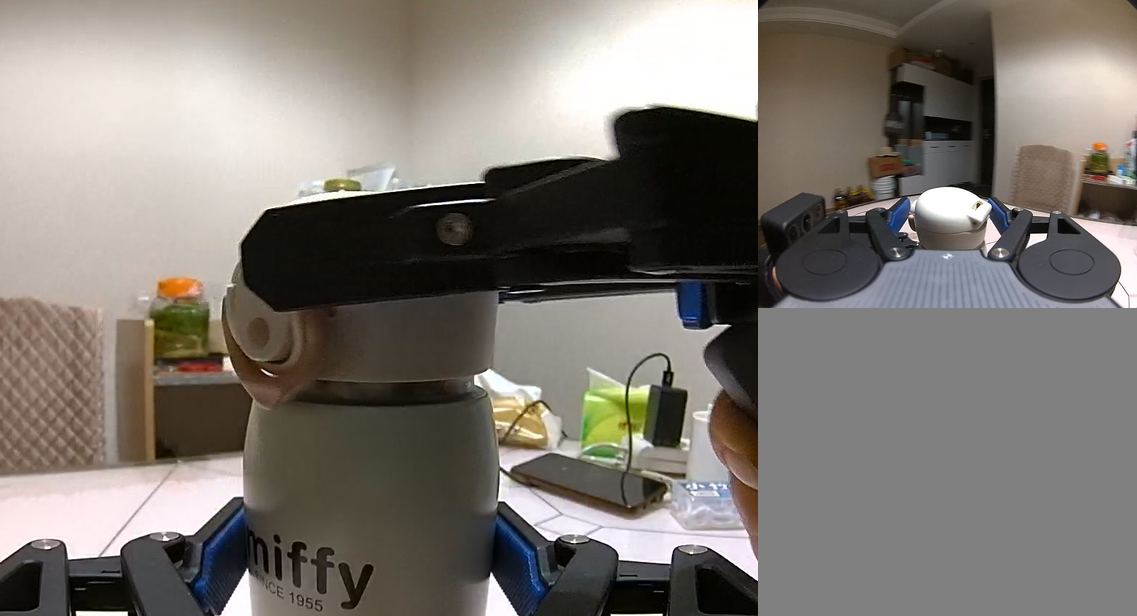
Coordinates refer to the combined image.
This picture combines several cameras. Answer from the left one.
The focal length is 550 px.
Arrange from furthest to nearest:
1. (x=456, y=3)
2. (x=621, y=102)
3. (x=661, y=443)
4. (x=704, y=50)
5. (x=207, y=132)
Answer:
(x=456, y=3)
(x=207, y=132)
(x=621, y=102)
(x=704, y=50)
(x=661, y=443)

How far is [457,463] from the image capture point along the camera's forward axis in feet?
0.361

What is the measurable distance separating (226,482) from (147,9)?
4.465ft

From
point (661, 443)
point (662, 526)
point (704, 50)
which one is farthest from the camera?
point (704, 50)

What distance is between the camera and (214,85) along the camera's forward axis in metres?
1.384

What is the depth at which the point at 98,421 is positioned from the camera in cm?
107.5

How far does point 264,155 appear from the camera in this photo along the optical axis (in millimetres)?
1470

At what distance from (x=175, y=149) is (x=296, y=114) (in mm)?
380

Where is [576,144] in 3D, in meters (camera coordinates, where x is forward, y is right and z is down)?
(1.248, 0.481, -0.413)

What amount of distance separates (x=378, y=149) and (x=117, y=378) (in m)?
1.028

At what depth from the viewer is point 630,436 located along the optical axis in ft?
1.941

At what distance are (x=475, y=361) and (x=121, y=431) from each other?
130.6 cm

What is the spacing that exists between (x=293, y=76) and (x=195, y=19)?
1.139 ft

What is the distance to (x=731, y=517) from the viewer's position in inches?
14.98

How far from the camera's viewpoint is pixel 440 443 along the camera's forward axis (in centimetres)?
10.8

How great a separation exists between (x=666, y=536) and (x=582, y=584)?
39.0 centimetres

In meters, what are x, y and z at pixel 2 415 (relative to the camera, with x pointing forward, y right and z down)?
(0.941, -0.795, 0.199)

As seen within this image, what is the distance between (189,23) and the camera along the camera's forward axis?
1.340m

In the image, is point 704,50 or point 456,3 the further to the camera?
point 456,3

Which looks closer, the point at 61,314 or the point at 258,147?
the point at 61,314

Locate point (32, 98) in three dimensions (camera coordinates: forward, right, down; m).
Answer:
(1.106, -0.856, -0.558)

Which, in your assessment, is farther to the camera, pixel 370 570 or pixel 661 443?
pixel 661 443

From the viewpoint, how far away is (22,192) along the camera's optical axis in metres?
1.103
